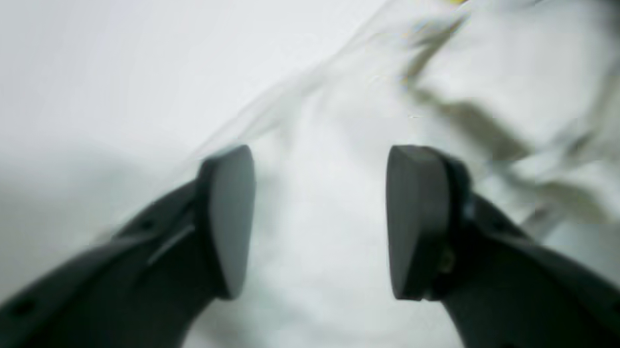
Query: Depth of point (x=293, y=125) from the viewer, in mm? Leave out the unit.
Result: 232
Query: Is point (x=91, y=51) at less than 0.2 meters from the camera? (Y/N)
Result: N
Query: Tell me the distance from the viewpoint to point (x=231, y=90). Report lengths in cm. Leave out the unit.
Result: 23.6
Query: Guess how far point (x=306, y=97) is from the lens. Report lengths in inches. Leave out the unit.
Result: 9.2
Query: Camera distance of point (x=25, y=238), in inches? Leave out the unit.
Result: 8.5
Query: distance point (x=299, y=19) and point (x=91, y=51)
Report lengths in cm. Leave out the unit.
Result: 13.3
